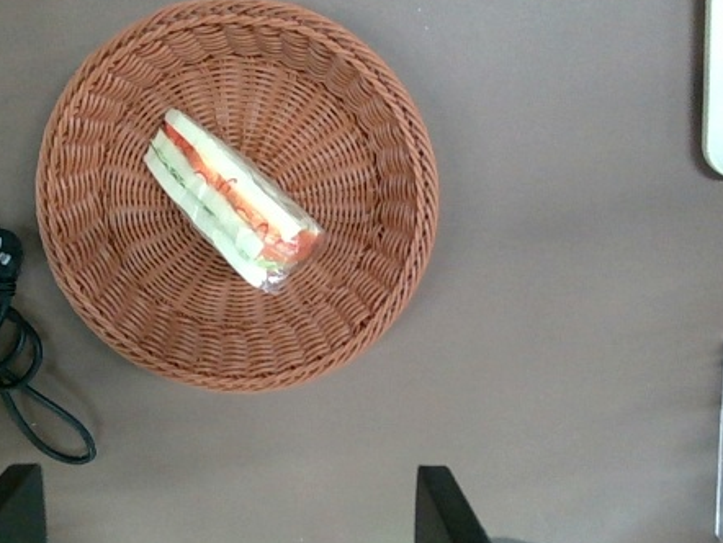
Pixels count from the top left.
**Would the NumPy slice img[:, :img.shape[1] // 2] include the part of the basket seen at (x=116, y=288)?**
Yes

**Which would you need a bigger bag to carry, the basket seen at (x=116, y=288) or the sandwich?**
The basket

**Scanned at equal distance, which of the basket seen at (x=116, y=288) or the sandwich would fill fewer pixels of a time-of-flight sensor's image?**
The sandwich

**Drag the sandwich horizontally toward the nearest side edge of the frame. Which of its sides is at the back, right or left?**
Right

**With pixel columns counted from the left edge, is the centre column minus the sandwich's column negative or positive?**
Positive

